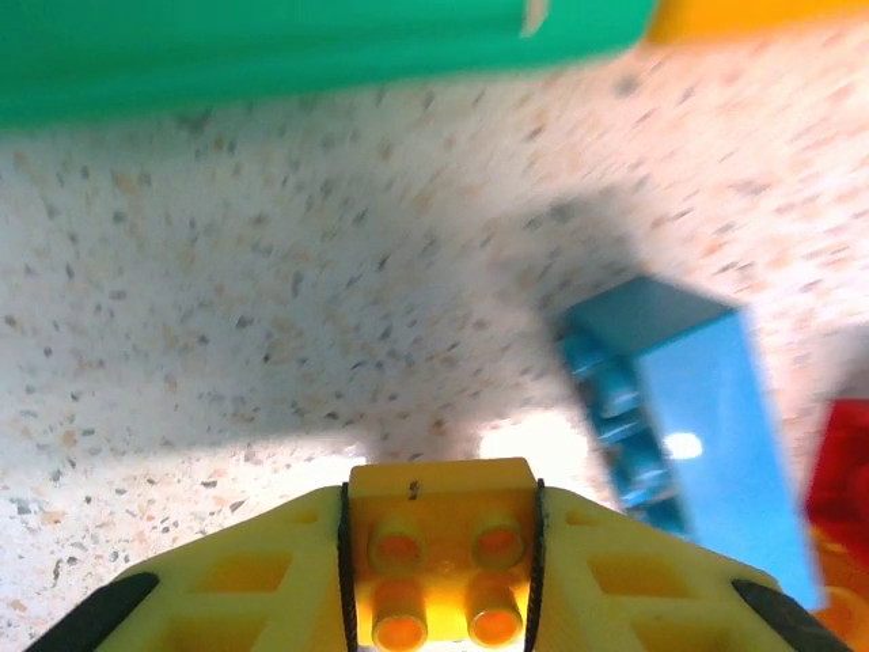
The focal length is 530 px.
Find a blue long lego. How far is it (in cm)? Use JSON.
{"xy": [656, 352], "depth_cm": 8.2}
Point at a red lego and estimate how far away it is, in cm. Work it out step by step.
Location: (837, 503)
Opposite edges: (837, 401), (837, 541)
Apparent span = 541 - 401 = 140 px
Real span ~ 3.2 cm
Depth = focal length * real span / apparent span = 530 * 3.2 / 140 = 12.1 cm
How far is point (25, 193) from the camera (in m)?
0.10
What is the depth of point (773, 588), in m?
0.06
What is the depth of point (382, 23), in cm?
6.3
